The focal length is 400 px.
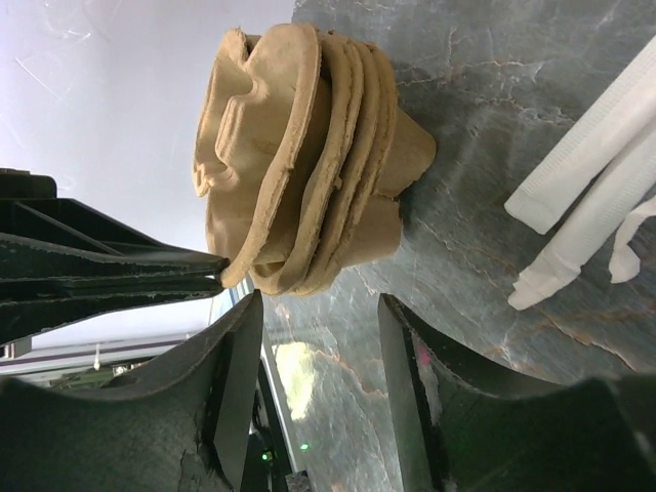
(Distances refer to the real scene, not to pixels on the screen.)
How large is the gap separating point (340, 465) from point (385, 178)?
0.203 metres

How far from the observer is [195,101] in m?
0.428

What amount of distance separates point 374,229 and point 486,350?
0.213 ft

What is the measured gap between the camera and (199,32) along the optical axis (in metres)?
0.380

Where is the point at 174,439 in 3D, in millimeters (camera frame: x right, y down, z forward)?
(-24, 30, 62)

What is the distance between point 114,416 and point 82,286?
0.333 ft

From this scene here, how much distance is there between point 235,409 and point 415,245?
117 mm

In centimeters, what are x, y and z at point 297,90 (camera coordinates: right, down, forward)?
(-0.9, -5.0, 12.7)

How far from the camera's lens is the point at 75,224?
168mm

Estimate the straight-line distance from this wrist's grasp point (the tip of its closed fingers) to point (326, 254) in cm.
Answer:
1.8

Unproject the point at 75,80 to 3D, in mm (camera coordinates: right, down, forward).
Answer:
(-239, -159, 377)

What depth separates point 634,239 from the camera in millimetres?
106

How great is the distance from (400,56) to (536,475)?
192mm

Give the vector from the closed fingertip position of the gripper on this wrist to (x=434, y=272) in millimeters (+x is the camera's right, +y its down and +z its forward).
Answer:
(50, -9, 30)

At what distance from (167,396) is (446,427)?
4.7cm

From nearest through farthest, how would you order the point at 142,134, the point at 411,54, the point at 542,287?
the point at 542,287 < the point at 411,54 < the point at 142,134

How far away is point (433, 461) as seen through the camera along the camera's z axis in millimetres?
79

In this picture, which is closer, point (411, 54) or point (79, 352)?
point (411, 54)

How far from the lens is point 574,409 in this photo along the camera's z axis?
1.56 inches

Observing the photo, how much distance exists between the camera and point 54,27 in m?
0.343

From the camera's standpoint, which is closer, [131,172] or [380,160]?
[380,160]

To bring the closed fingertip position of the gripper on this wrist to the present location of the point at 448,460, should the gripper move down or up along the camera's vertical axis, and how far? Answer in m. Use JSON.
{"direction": "down", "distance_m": 0.016}

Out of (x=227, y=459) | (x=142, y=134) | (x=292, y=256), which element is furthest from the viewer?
(x=142, y=134)

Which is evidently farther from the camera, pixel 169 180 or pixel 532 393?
pixel 169 180

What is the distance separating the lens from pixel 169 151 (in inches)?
18.22

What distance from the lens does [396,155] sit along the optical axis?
0.520 feet

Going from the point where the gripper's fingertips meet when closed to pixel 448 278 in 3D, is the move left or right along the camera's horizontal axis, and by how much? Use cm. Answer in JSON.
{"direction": "right", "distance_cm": 5.4}
